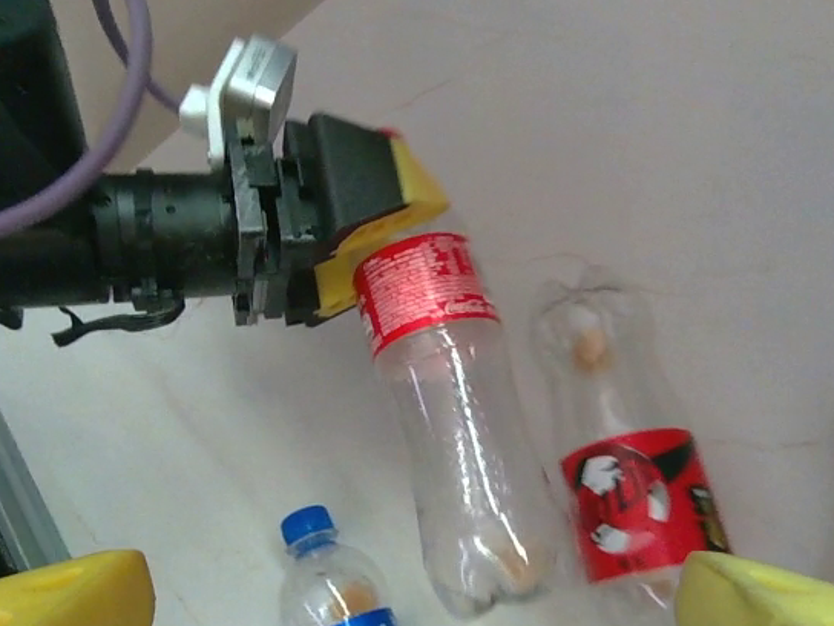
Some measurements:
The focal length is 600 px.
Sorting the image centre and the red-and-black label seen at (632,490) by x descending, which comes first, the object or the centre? the object
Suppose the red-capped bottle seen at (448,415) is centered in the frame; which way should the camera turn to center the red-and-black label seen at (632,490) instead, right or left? right
